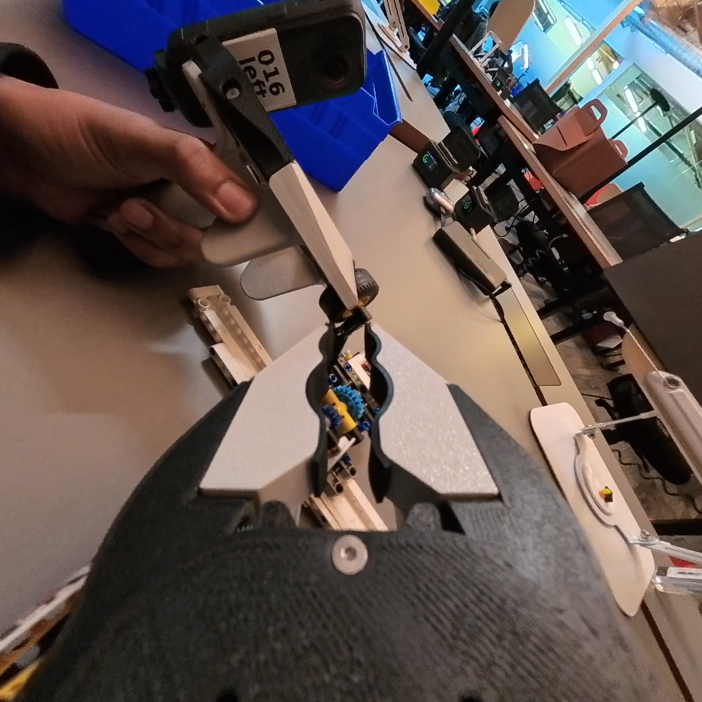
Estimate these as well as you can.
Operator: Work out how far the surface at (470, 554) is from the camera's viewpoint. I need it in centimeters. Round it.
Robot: 5
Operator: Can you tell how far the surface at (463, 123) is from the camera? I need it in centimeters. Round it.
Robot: 252
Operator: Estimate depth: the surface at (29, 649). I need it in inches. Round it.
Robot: 4
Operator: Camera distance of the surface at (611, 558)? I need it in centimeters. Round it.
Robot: 34
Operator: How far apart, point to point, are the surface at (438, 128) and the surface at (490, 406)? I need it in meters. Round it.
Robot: 0.73
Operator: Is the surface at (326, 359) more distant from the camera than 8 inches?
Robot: No.
